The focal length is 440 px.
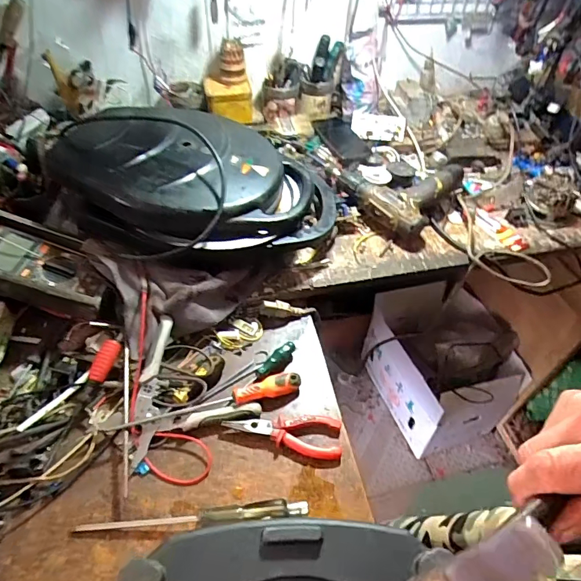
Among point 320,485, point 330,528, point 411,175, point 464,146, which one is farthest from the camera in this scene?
point 464,146

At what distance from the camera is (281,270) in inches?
28.17

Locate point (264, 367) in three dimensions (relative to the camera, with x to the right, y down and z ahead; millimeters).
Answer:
(-36, 107, 606)

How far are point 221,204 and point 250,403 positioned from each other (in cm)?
27.4

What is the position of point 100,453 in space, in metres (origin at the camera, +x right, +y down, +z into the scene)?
(-0.225, 0.193, 0.521)

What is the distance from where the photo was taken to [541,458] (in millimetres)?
259

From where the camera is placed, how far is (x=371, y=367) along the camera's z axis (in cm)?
149.4

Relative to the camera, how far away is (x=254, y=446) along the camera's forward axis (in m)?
0.543

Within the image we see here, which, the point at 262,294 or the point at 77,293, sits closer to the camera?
the point at 77,293

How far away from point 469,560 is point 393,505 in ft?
3.847

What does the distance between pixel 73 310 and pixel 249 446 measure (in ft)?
0.982

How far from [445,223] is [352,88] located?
44.6 centimetres

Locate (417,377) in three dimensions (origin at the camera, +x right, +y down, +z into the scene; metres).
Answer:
(0.349, 0.238, 1.209)

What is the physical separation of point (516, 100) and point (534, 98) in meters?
0.040

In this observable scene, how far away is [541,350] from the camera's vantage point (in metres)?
1.217

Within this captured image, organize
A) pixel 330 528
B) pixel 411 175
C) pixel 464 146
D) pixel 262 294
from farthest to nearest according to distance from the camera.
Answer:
1. pixel 464 146
2. pixel 411 175
3. pixel 262 294
4. pixel 330 528

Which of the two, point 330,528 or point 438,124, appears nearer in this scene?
point 330,528

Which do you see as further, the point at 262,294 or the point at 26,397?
the point at 262,294

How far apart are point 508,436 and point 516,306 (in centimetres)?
39.5

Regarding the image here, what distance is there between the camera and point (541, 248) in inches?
30.93

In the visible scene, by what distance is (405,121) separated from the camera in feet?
3.314

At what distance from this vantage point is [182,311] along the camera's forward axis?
0.603 m

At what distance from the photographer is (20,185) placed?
703 millimetres
